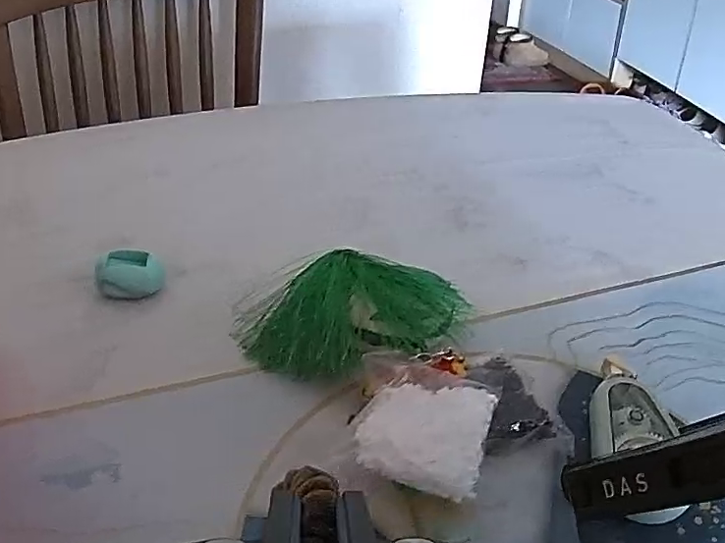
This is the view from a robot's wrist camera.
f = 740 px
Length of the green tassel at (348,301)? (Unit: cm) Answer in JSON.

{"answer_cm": 11}

